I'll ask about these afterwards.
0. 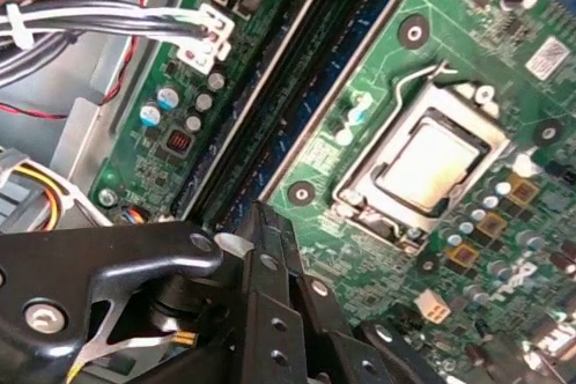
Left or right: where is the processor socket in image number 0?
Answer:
Right
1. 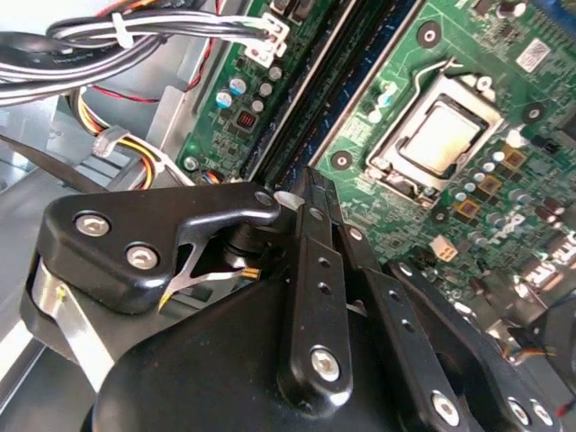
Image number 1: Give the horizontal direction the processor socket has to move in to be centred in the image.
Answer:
Left
